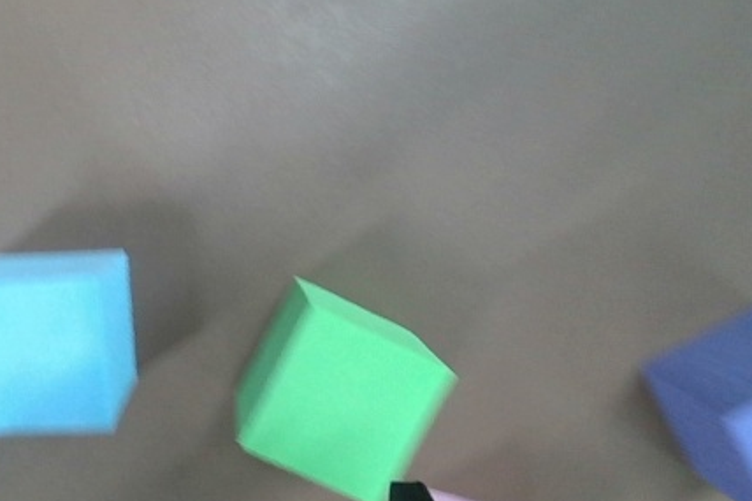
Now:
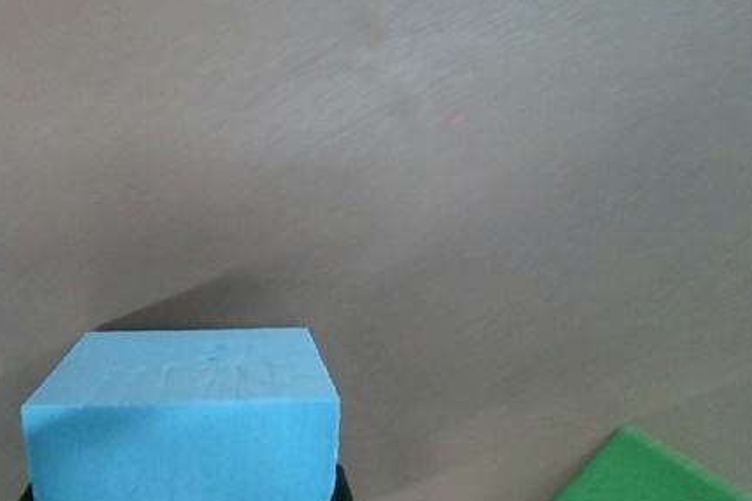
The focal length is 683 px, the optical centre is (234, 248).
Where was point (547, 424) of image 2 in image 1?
[253, 288]
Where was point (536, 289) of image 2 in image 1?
[219, 207]
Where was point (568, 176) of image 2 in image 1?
[217, 134]
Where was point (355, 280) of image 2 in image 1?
[109, 230]
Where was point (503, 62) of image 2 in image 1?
[156, 77]
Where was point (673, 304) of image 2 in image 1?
[308, 195]
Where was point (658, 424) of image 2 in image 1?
[323, 271]
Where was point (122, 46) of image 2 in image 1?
out of view
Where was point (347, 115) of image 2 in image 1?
[73, 133]
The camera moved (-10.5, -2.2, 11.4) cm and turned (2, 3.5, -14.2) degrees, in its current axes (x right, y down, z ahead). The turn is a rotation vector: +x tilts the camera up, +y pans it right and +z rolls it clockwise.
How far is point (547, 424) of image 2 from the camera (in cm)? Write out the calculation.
In image 1: (253, 288)
Lens distortion: small
Without the rotation = (253, 288) rotated by (-2, -3.5, 14.2) degrees = (198, 310)
Disparity in x = 198 - 547 = -349 px
Pixels from centre = 198 - 234 = -36 px
Depth = (focal length * move right - pixels from centre * move ahead) / disparity = (683 * (-10.5) - (-36) * 11.4) / (-349) = (-7171.5 - (-410.4)) / (-349) = -6761.1 / (-349) = 19.4 cm
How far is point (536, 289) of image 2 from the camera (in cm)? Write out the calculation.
In image 1: (219, 207)
Lens distortion: small
Without the rotation = (219, 207) rotated by (-2, -3.5, 14.2) degrees = (185, 223)
Disparity in x = 185 - 536 = -351 px
Pixels from centre = 185 - 234 = -49 px
Depth = (focal length * move right - pixels from centre * move ahead) / disparity = (683 * (-10.5) - (-49) * 11.4) / (-351) = (-7171.5 - (-558.6)) / (-351) = -6612.9 / (-351) = 18.8 cm
